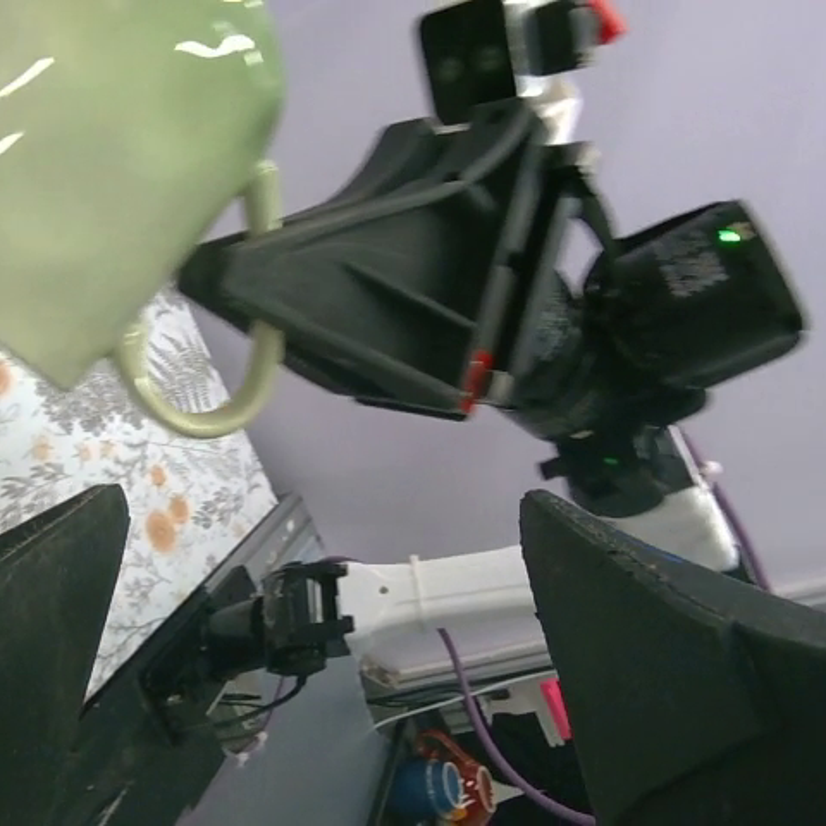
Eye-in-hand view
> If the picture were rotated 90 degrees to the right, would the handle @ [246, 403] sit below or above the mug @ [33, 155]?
below
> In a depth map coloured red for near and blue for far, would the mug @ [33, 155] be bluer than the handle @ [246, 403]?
no
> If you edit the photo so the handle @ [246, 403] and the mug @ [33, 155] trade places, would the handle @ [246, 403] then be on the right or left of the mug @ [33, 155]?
left
